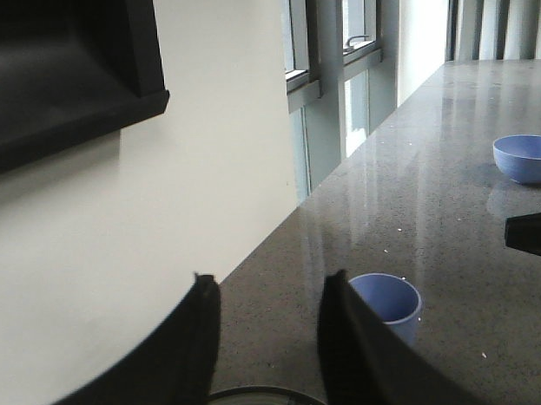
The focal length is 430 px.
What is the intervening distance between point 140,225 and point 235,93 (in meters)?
0.254

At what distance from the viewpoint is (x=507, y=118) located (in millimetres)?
1294

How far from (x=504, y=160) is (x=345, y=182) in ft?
1.068

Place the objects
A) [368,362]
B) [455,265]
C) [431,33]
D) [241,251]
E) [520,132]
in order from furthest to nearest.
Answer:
[431,33] > [520,132] > [241,251] > [455,265] > [368,362]

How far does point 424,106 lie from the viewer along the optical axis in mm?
1510

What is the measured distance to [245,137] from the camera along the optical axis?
0.689m

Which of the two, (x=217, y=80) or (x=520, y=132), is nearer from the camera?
(x=217, y=80)

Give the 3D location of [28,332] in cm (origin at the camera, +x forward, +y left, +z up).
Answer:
(41.7, 23.0, -12.3)

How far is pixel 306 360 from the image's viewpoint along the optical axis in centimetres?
53.2

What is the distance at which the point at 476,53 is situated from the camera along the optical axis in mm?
2272

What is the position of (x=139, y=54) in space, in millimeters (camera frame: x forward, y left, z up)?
(388, 120, 136)

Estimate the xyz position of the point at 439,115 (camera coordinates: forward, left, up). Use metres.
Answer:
(1.390, -0.553, 0.284)

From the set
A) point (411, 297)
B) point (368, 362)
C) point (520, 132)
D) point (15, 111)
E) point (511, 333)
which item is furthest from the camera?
point (520, 132)

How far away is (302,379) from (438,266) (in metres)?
0.294

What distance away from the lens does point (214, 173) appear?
632 mm

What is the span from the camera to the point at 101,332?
1.611 ft

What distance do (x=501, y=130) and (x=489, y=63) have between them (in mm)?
1160

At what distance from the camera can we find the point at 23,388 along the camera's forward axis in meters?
0.424

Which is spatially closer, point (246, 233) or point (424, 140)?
point (246, 233)

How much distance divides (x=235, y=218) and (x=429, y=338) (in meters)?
0.332

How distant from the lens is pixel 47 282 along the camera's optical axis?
1.392ft

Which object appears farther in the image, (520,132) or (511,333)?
(520,132)

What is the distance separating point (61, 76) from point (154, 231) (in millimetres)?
230
